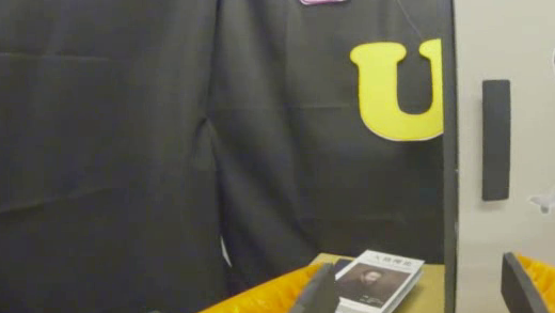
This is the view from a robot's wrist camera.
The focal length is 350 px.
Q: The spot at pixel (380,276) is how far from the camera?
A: Looks like 0.76 m.
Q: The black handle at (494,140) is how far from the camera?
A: Looks like 0.35 m.
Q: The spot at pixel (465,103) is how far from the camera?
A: Looks like 0.36 m.
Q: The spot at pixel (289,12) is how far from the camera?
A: Looks like 1.05 m.
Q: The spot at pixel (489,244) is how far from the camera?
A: Looks like 0.40 m.
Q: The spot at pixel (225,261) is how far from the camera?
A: Looks like 1.21 m.
